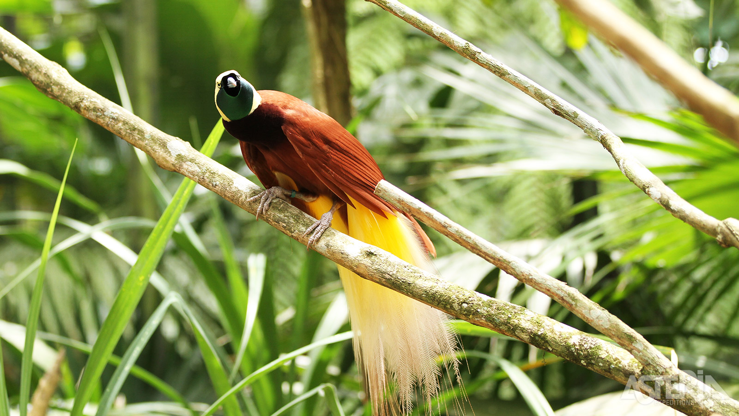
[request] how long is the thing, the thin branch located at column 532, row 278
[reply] I'd put the thin branch located at column 532, row 278 at 0.340 metres.
